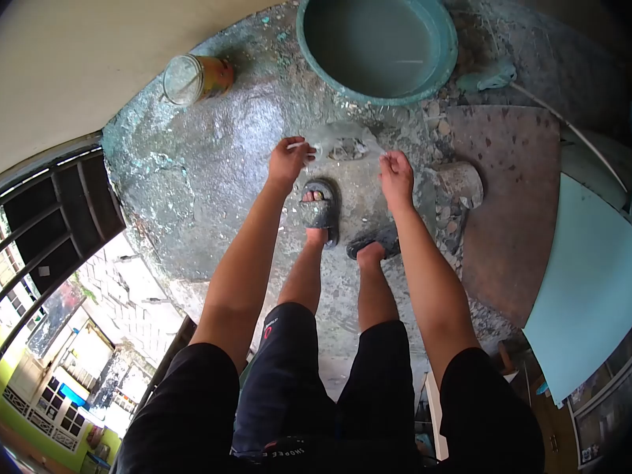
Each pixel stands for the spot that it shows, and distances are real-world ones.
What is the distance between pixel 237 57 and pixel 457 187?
86.8 centimetres

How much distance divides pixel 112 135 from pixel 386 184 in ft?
4.941

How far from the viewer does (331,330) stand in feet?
4.439

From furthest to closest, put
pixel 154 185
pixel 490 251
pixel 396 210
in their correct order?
pixel 154 185
pixel 490 251
pixel 396 210

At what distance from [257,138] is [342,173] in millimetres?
341

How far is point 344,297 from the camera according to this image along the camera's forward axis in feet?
3.890

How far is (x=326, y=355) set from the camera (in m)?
1.502

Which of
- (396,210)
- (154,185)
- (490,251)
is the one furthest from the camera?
(154,185)

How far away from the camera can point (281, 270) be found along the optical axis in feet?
3.768

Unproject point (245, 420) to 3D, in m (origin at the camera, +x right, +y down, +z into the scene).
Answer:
(-0.133, 0.365, 0.363)

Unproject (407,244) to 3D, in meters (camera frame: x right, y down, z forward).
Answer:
(0.164, 0.014, 0.416)

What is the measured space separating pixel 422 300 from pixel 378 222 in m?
0.579

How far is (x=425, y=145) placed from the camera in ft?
2.485

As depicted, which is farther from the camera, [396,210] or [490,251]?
[490,251]

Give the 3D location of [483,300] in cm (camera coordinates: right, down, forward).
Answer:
(82.1, 31.4, 95.6)

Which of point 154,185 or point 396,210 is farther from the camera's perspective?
point 154,185

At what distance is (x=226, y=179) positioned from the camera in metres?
0.952

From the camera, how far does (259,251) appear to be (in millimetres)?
376

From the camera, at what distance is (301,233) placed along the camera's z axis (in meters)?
1.022

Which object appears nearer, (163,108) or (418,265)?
(418,265)

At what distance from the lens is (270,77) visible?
2.273 ft

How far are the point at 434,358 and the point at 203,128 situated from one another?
1.052 m

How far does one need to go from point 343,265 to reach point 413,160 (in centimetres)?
54.6
